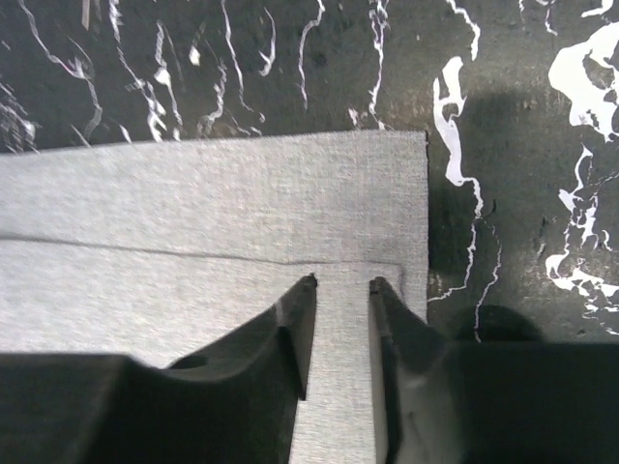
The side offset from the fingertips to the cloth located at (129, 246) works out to 0.124 metres to the left.
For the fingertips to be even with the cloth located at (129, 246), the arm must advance 0.068 metres.
